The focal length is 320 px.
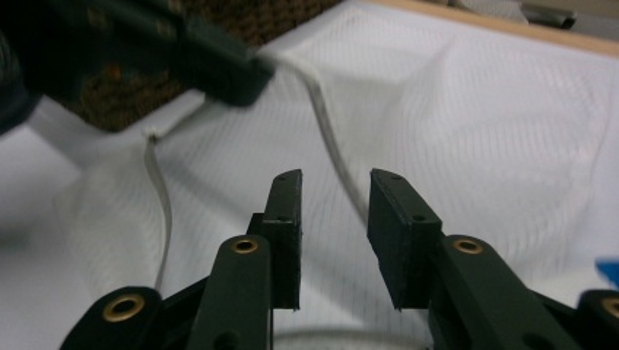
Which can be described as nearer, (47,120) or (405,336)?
(405,336)

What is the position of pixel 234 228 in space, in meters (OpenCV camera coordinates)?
(-0.044, 0.032, 0.189)

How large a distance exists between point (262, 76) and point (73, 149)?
7.74 inches

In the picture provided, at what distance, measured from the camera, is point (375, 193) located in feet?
0.317

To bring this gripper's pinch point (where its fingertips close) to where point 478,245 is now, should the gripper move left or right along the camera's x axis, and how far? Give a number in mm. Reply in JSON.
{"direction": "right", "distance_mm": 28}

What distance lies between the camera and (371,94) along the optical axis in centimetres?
27.6

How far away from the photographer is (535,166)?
8.47 inches

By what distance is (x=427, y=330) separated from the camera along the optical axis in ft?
0.481

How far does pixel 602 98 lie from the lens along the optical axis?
10.45 inches

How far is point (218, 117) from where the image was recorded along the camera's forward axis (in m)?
0.261

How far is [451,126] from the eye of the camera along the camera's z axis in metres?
0.245

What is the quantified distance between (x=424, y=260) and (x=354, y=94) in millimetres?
221

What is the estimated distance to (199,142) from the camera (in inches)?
9.49

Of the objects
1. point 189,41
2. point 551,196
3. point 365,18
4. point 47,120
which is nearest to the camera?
point 189,41

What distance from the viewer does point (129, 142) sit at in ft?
0.806

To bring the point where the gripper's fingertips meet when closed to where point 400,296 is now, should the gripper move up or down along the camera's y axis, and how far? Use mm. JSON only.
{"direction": "down", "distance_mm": 24}

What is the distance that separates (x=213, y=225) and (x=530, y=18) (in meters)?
1.962

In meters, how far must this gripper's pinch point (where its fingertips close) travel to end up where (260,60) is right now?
0.064

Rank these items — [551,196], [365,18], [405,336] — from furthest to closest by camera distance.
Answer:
[365,18], [551,196], [405,336]

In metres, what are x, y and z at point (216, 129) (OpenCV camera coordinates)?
(-0.073, -0.036, 0.251)

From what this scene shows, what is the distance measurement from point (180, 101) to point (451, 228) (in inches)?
9.46

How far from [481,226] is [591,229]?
0.063 meters

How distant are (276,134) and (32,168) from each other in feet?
0.586

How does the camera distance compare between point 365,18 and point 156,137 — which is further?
point 365,18

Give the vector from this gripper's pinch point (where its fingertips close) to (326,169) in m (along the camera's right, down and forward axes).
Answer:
(0.003, -0.010, 0.106)

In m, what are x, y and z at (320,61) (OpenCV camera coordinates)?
(0.011, -0.112, 0.314)

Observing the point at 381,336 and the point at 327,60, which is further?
the point at 327,60
